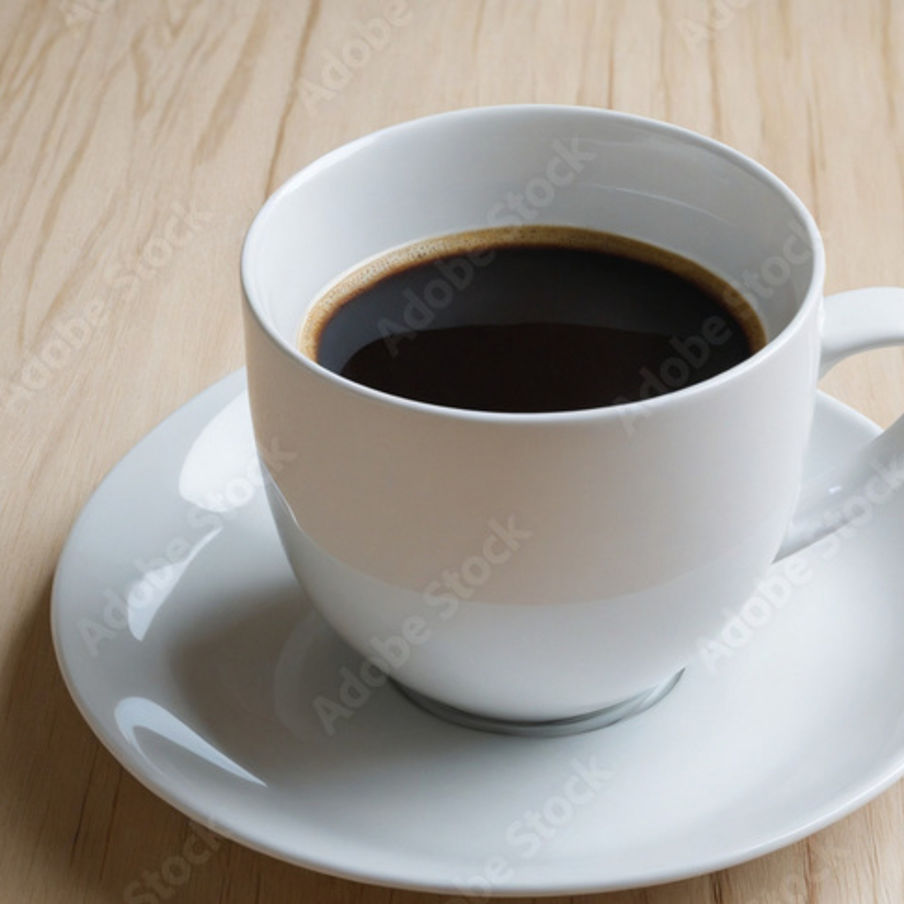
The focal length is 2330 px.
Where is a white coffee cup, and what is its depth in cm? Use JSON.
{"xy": [560, 491], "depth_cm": 33.0}
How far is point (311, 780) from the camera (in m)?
0.355
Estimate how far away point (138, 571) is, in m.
0.386
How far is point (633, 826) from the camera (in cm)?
34.8
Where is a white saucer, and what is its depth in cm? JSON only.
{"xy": [475, 797], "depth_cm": 35.4}
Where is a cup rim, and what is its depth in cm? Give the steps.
Position in the image: (545, 417)
Edges: (239, 278), (824, 266)
Apparent size = sqrt((824 - 239)^2 + (278 - 266)^2) = 585 px
Actual size ≈ 8.7 cm
Distance from the camera = focal length * actual size / apparent size = 2330 * 8.7 / 585 = 34.7 cm
